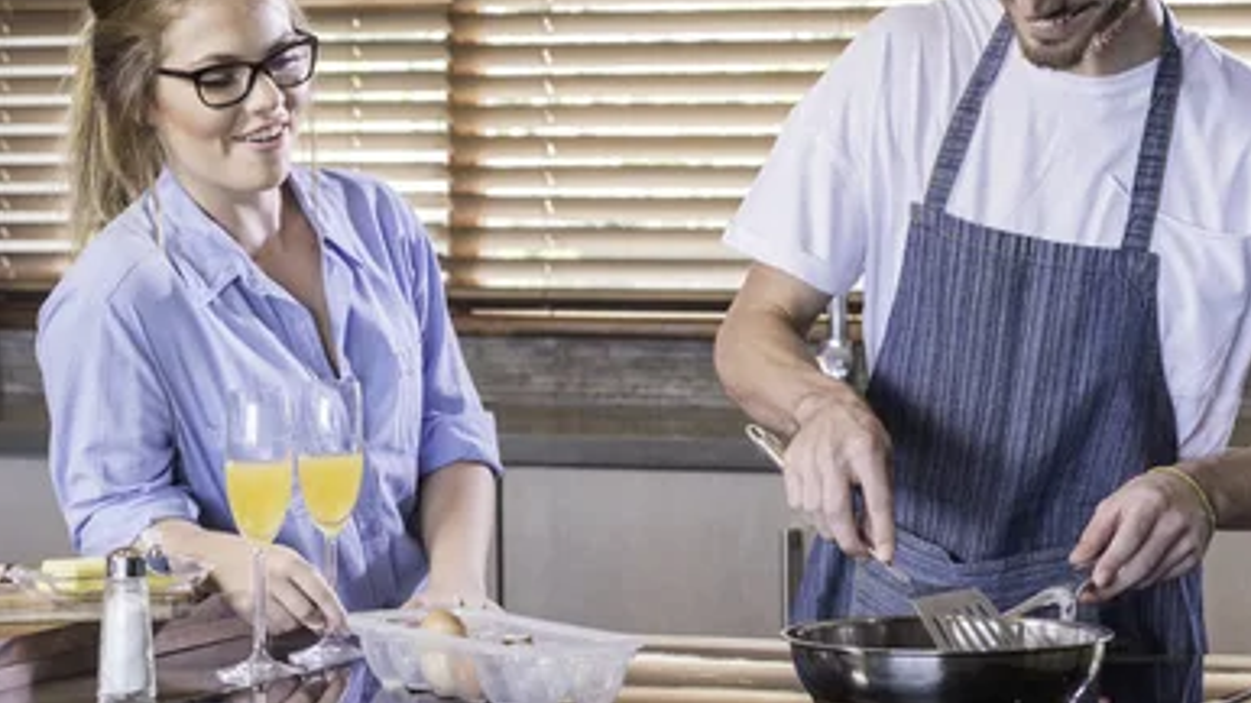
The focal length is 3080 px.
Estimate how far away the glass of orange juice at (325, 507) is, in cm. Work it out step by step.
Edges: (331, 380), (324, 670)
True span ≈ 23.5 cm
Apparent span = √((331 − 324)² + (670 − 380)²) = 290 px
Distance = focal length × true span / apparent span = 3080 × 23.5 / 290 = 249.6 cm
